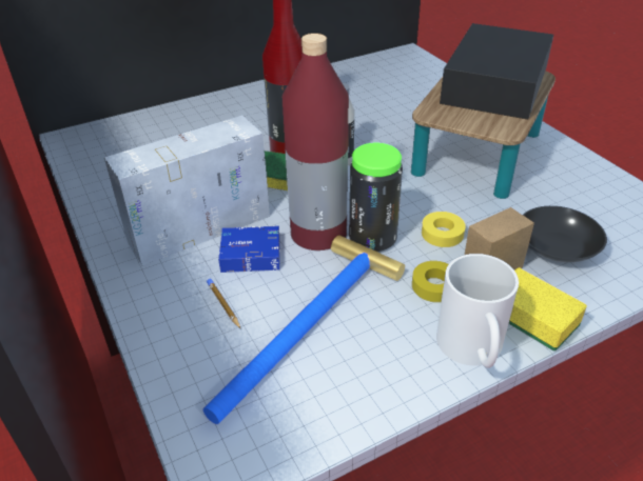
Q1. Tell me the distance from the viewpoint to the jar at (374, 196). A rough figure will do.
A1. Roughly 87 centimeters.

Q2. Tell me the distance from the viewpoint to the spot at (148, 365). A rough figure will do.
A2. Roughly 78 centimeters.

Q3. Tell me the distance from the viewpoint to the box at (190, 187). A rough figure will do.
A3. Roughly 89 centimeters.

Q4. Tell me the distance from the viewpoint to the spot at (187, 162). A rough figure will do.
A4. Roughly 87 centimeters.

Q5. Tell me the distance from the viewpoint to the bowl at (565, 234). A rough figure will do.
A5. Roughly 96 centimeters.

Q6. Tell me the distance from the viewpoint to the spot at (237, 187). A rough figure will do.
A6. Roughly 94 centimeters.

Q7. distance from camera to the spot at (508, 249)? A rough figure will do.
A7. Looks like 86 centimeters.

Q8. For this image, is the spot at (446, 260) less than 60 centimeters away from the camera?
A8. No

